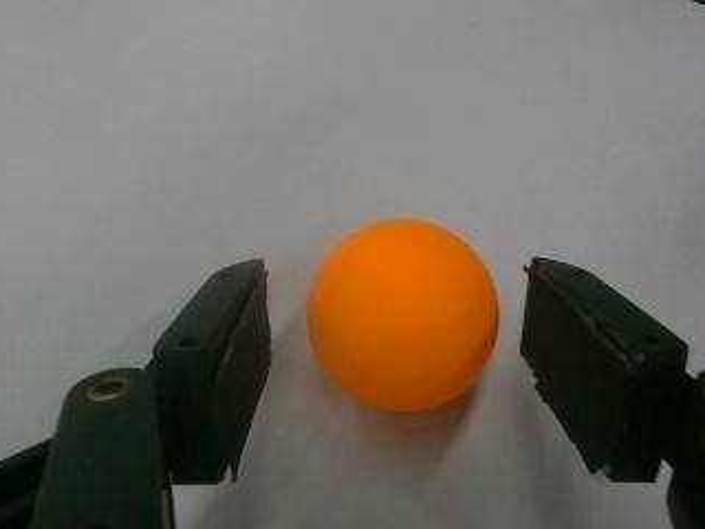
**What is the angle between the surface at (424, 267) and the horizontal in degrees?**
8°

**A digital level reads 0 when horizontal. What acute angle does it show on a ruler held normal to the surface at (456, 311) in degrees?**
54°

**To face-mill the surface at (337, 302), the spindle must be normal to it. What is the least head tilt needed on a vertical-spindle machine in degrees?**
53°

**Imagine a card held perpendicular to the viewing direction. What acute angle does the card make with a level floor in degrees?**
35°

